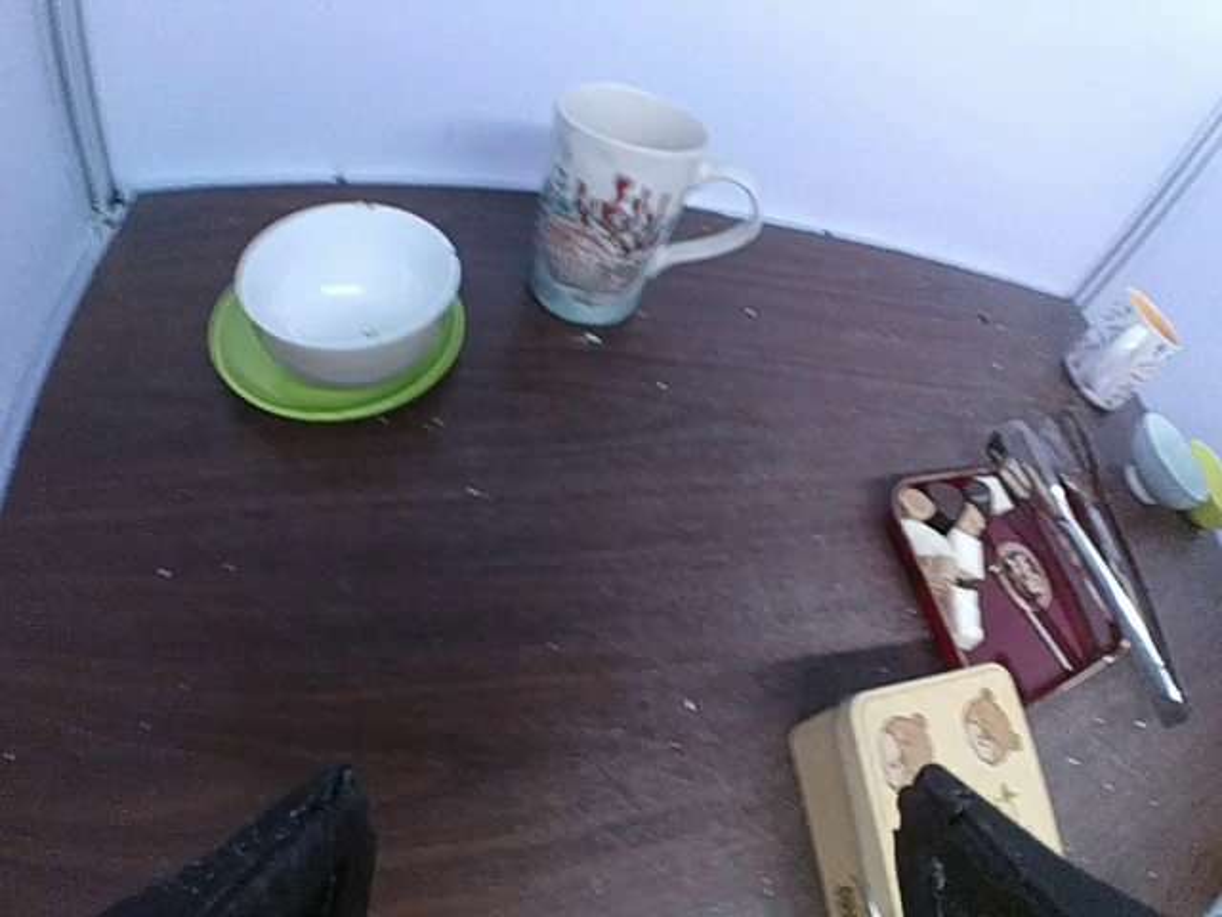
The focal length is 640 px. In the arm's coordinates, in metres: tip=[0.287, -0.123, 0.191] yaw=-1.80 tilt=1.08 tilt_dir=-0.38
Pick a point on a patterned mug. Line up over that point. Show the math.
Patterned mug: pixel (631, 157)
Going straight down, the gripper lands at: (511, 853)
Offset right in the picture ≈ 0.009 m
Offset up in the picture ≈ 0.303 m
Picture right, in the arm's axes = (cos(yaw), sin(yaw)) = (cos(-1.80), sin(-1.80)) = (-0.227, -0.974)
Picture up, in the arm's axes = (-sin(yaw), cos(yaw)) = (0.974, -0.227)
Move = offset right · picture right + offset up · picture up = 0.009 · (-0.227, -0.974) + 0.303 · (0.974, -0.227) = (0.293, -0.078) m
Target = tip + move = (0.287, -0.123) + (0.293, -0.078) = (0.580, -0.201) m
Length of the move = √(0.293² + (-0.078)²) = 0.303 m
Lined up before moving (within 0.02 m)? 0.303 ≥ 0.02, so no
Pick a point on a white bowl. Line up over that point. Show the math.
White bowl: pixel (346, 285)
Going straight down, the gripper lands at: (511, 853)
Offset right in the picture ≈ -0.135 m
Offset up in the picture ≈ 0.280 m
Picture right, in the arm's axes = (cos(yaw), sin(yaw)) = (cos(-1.80), sin(-1.80)) = (-0.227, -0.974)
Picture up, in the arm's axes = (-sin(yaw), cos(yaw)) = (0.974, -0.227)
Move = offset right · picture right + offset up · picture up = -0.135 · (-0.227, -0.974) + 0.280 · (0.974, -0.227) = (0.303, 0.068) m
Target = tip + move = (0.287, -0.123) + (0.303, 0.068) = (0.590, -0.055) m
Length of the move = √(0.303² + 0.068²) = 0.311 m
Lined up before moving (within 0.02 m)? 0.311 ≥ 0.02, so no
